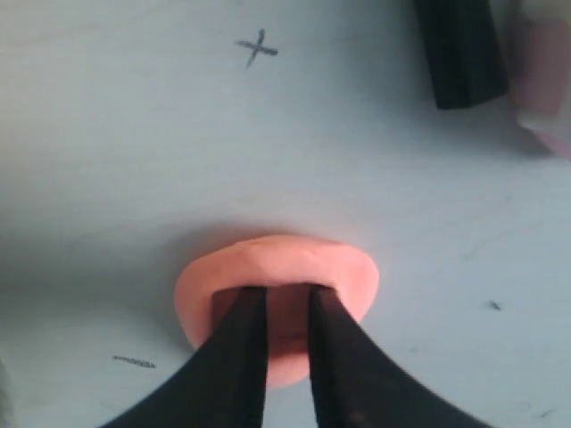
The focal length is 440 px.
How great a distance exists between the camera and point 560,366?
0.148 meters

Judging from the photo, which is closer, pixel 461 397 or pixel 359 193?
pixel 359 193

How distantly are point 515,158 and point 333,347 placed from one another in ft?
0.247

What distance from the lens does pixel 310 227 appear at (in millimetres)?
128

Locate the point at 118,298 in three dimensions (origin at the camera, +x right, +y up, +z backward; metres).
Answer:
(-0.051, -0.031, -0.137)

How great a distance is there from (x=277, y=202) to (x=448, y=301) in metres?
0.063

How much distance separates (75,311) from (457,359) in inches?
4.87

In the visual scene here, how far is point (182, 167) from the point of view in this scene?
0.397 feet

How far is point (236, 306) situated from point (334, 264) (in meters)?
0.032

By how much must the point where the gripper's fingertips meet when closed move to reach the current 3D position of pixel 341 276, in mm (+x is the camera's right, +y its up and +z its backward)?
(14, 11, -3)

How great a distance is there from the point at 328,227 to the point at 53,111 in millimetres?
80

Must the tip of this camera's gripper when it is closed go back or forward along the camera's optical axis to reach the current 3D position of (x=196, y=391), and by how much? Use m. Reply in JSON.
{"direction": "back", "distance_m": 0.049}

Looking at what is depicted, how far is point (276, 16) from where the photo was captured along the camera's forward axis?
10.7cm

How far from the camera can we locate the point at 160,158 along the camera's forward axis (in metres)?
0.120

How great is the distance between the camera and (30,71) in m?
0.111

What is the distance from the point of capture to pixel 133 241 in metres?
0.129

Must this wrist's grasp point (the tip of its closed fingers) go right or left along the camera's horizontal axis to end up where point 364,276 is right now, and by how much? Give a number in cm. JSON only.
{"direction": "right", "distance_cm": 2.2}

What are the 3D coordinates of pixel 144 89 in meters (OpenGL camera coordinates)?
(-0.036, 0.028, -0.113)

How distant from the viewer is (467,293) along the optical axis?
0.137m

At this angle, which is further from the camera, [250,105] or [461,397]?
[461,397]

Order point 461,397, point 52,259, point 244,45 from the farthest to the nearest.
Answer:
1. point 461,397
2. point 52,259
3. point 244,45

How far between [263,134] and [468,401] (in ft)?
0.385

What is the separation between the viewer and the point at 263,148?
0.119 metres

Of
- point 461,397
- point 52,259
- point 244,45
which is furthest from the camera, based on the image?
point 461,397

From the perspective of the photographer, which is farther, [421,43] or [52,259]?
[52,259]

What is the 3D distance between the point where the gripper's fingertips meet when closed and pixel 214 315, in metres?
0.022

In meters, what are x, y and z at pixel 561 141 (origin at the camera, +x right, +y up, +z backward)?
(0.061, 0.012, -0.098)
